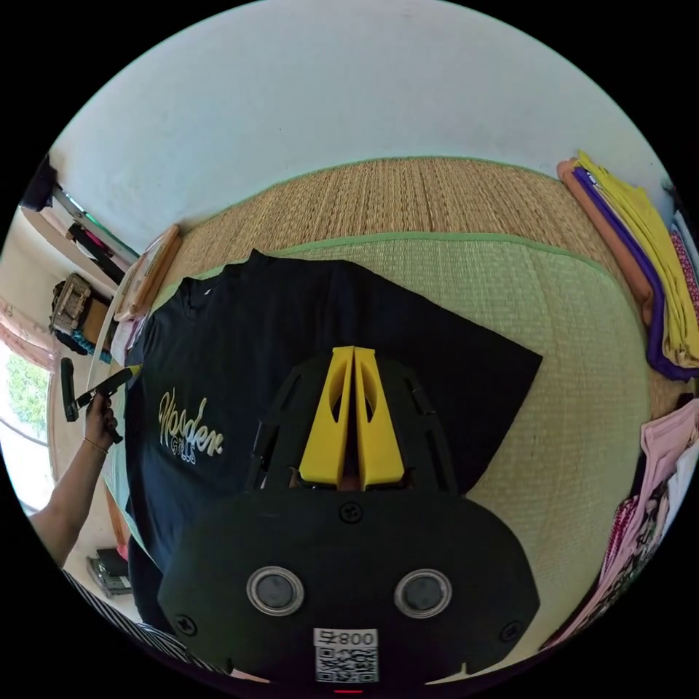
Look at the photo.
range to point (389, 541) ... 39 millimetres
